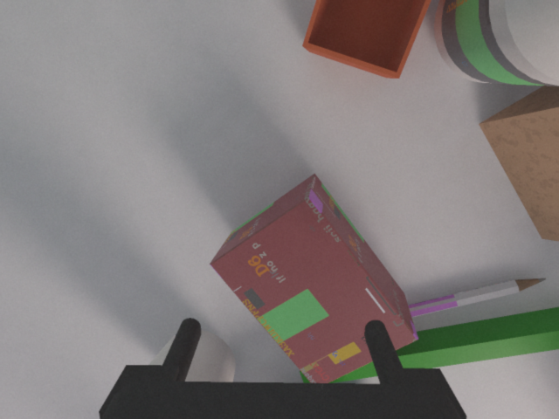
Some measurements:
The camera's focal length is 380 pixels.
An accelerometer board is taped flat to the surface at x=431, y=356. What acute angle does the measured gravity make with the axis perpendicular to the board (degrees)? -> Approx. 0°.
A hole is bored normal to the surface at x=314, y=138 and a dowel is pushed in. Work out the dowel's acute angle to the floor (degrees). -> Approx. 90°.
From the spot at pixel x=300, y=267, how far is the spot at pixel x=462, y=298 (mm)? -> Approx. 111 mm.
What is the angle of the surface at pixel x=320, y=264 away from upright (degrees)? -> Approx. 90°.
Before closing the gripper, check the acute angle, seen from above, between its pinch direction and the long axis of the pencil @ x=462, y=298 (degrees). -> Approx. 22°.
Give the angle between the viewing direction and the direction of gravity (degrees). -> Approx. 21°.
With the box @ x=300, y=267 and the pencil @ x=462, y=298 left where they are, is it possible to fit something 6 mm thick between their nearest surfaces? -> No.
